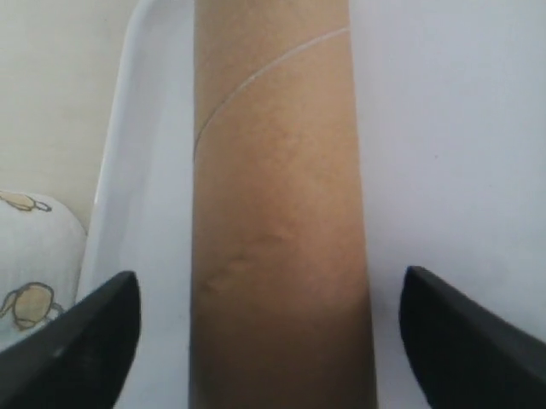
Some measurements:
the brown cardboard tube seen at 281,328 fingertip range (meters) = 0.03
